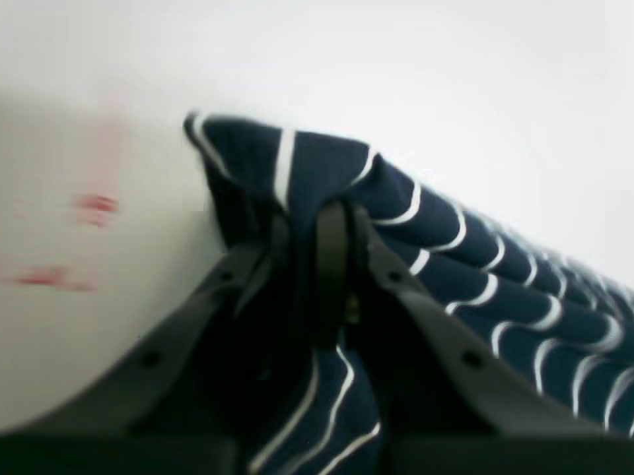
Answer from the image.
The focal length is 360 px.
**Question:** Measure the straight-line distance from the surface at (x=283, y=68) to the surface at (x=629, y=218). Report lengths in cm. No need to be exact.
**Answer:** 28 centimeters

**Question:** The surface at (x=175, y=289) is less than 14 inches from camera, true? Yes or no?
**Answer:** yes

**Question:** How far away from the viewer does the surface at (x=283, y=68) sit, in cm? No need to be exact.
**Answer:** 22 centimeters

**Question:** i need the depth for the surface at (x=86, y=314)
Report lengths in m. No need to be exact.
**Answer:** 0.16 meters

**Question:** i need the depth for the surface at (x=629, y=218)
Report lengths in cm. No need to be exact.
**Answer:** 27 centimeters

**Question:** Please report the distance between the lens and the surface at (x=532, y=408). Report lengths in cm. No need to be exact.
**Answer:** 5 centimeters

